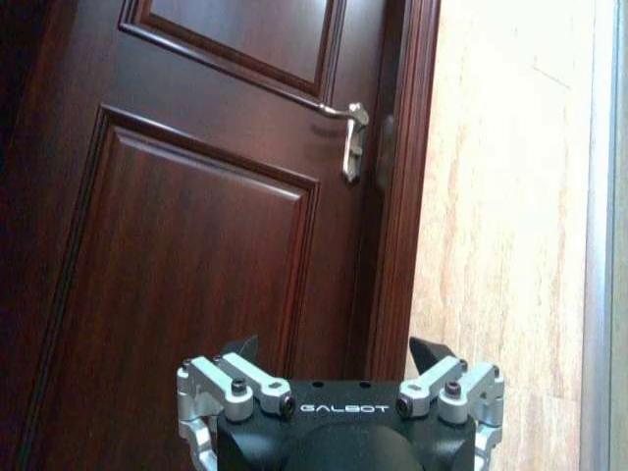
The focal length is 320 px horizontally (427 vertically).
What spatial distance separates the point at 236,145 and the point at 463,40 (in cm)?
56.0

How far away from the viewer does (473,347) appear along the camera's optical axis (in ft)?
2.209

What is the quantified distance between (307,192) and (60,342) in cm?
50.1

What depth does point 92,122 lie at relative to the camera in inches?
23.41

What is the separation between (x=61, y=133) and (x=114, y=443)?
43.2 centimetres

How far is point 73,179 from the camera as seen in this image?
579mm

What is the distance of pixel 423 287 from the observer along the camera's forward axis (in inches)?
25.89

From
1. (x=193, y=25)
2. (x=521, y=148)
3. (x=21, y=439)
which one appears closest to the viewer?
(x=21, y=439)

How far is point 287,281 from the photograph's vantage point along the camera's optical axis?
2.226ft

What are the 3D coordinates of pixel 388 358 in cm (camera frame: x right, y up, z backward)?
(13.4, -17.0, -60.9)

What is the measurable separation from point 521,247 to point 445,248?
0.670 ft

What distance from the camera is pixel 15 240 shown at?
0.544 metres

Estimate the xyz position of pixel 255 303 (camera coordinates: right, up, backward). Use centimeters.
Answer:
(-12.9, -9.8, -65.8)

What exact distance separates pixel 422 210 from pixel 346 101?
265 mm

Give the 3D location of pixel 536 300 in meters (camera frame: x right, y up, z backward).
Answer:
(0.503, -0.105, -0.729)

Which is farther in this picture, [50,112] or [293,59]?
[293,59]

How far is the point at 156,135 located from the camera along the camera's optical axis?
0.622 metres

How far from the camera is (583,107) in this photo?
835 mm

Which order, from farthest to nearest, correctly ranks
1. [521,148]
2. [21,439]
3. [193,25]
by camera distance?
[521,148], [193,25], [21,439]

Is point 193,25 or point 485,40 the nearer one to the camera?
point 193,25

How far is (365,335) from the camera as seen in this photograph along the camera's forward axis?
647 millimetres

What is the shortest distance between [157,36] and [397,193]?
21.37 inches
